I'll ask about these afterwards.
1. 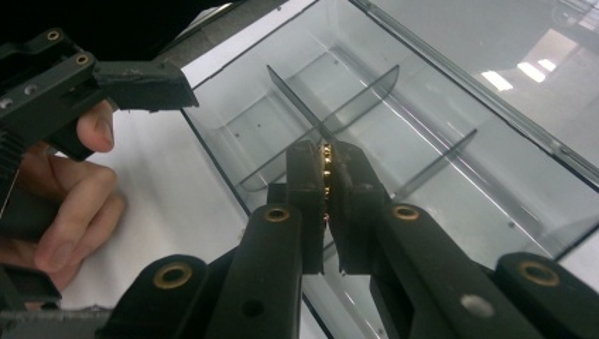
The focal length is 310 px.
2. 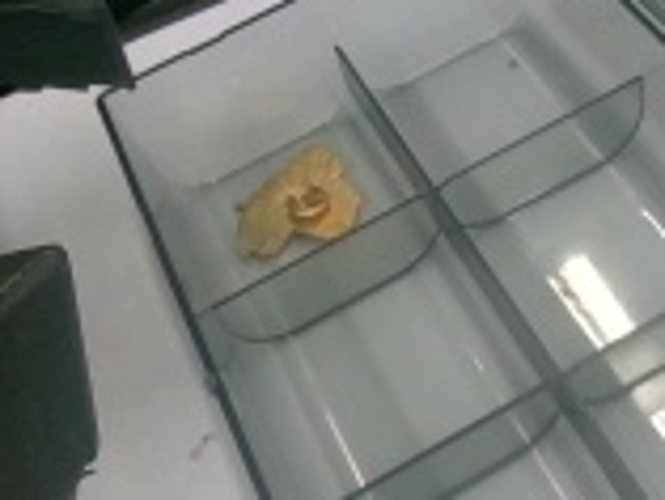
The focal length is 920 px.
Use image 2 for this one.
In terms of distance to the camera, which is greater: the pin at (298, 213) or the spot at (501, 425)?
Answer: the pin at (298, 213)
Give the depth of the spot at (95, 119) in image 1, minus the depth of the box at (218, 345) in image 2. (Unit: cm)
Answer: -6.2 centimeters
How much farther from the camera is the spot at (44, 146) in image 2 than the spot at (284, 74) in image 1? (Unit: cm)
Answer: 8.5 centimeters
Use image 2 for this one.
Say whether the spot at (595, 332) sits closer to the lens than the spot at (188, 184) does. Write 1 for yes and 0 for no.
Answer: 1
